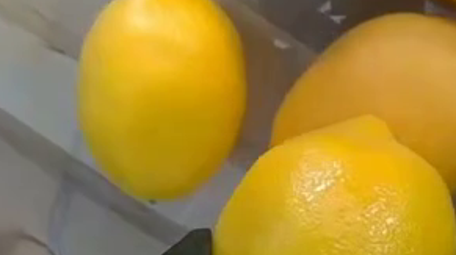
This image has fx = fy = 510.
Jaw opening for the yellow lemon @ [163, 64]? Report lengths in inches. Roughly 2.2 in
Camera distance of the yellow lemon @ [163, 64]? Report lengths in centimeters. Roughly 14.1 cm
